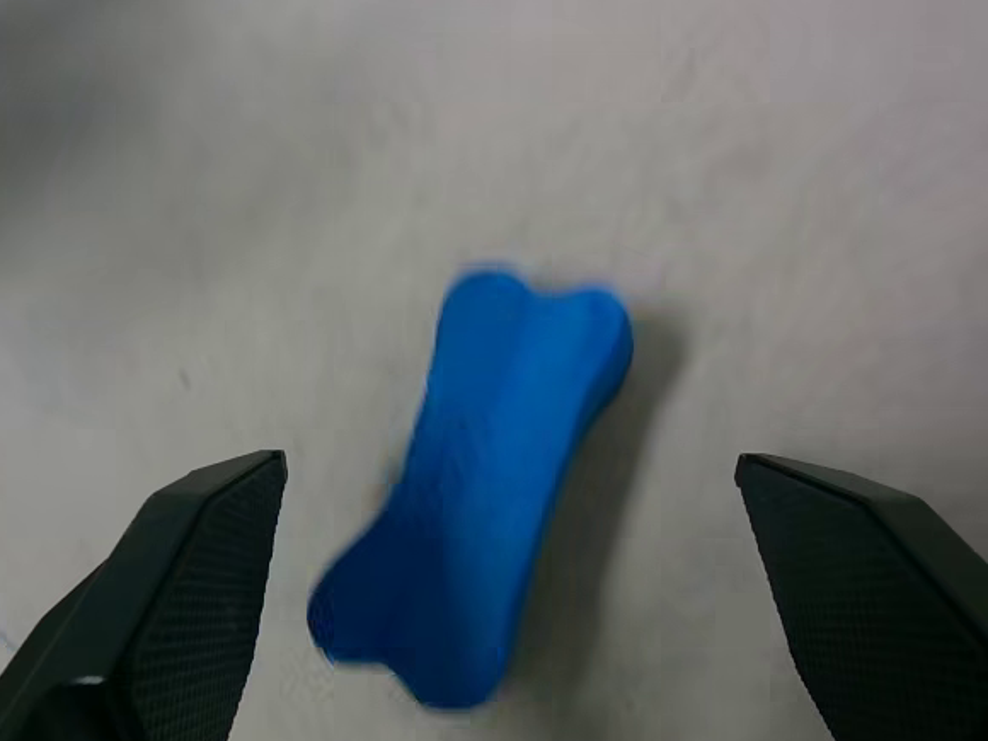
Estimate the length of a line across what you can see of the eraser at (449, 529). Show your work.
Physical size ≈ 6.6 cm
Edges: (393, 671), (546, 291)
Size in the image = sqrt((546 - 393)^2 + (671 - 291)^2) = 410 px
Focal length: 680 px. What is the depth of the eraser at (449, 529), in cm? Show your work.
Distance = focal length * physical size / size in the image = 680 * 6.6 / 410 = 10.9 cm
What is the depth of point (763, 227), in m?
0.121
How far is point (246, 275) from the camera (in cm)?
14.6
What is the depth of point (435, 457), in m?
0.111
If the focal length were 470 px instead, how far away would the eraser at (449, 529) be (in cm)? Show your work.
Distance = focal length * physical size / size in the image = 470 * 6.6 / 410 = 7.6 cm
